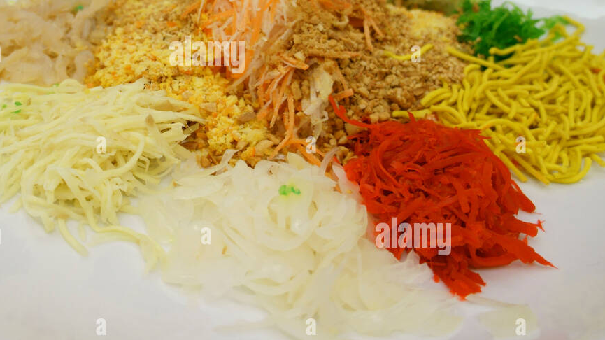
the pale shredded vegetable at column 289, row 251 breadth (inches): 3.2
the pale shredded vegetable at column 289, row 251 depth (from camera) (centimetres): 33.4
